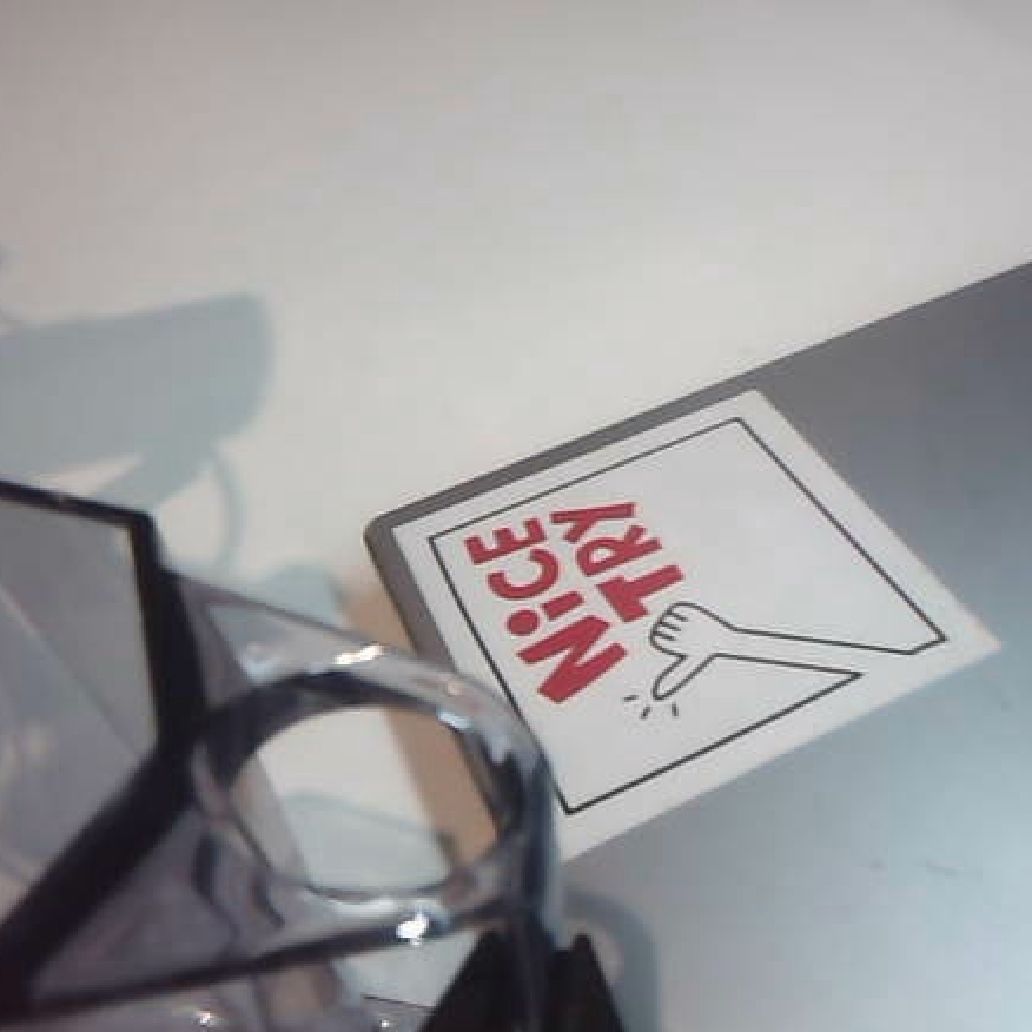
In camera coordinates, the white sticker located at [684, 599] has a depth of 8.3 inches.
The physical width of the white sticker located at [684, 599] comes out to 3.3 inches.
